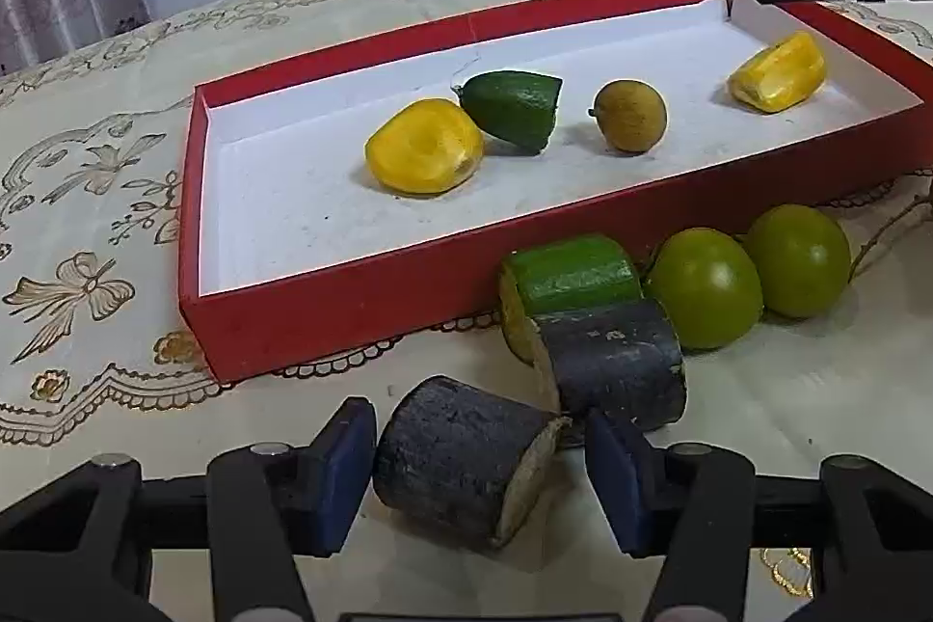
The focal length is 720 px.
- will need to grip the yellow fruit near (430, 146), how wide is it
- 1.7 inches
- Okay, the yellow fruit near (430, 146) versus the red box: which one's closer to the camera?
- the red box
